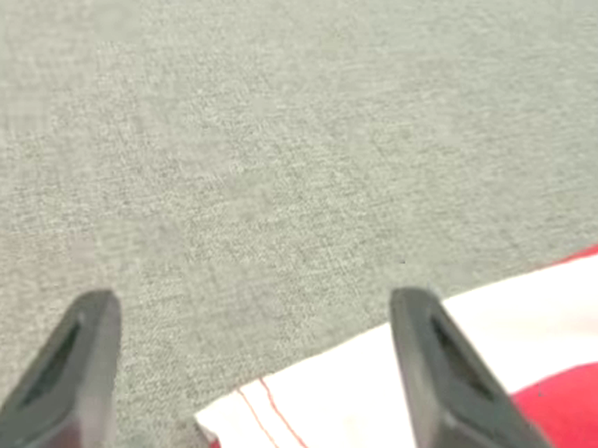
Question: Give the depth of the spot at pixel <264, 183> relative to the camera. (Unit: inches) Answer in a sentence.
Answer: Relative to the camera, the spot at pixel <264, 183> sits at a depth of 8.0 inches.

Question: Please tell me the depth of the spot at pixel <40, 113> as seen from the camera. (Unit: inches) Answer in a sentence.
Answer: From the lens, the spot at pixel <40, 113> is about 8.3 inches away.

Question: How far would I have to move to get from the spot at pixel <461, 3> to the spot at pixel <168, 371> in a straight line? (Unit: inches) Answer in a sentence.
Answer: Between the spot at pixel <461, 3> and the spot at pixel <168, 371>, the distance is 8.4 inches.

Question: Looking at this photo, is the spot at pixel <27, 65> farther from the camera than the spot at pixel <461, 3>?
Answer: no

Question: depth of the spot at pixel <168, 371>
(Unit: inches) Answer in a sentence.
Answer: The spot at pixel <168, 371> has a depth from the camera of 6.2 inches.

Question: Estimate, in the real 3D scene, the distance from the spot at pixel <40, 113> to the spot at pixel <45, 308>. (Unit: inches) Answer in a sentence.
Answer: The actual distance between the spot at pixel <40, 113> and the spot at pixel <45, 308> is close to 3.0 inches.

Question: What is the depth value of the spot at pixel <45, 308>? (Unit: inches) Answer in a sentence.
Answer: Looking through the camera, the spot at pixel <45, 308> is about 6.4 inches away.

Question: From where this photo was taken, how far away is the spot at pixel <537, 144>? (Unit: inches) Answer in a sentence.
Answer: Relative to the camera, the spot at pixel <537, 144> sits at a depth of 9.2 inches.

